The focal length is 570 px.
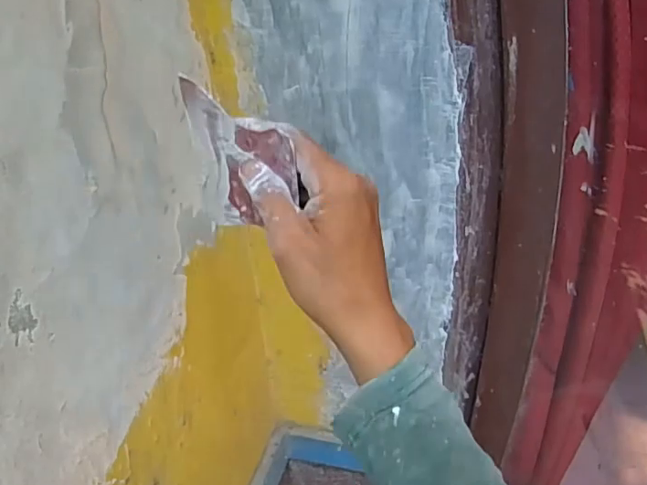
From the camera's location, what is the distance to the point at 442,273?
60.4cm

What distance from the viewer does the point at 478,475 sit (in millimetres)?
323

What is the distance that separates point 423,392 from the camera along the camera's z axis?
33.1 centimetres

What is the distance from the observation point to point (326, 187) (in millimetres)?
325

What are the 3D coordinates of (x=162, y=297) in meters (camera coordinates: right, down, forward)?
(-0.131, 0.044, 0.445)

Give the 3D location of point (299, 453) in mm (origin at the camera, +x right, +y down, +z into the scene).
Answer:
(-28, 314, 806)

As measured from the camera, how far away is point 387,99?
1.691 ft

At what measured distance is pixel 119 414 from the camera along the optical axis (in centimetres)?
38.3

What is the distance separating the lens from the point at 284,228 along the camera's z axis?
325mm

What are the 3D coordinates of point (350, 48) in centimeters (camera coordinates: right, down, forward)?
(3.2, -17.7, 49.6)

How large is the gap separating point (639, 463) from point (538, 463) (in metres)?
1.098

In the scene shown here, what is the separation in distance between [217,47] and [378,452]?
39.1 cm

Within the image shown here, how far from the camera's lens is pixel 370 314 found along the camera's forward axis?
0.328m

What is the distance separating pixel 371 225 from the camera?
0.335 m
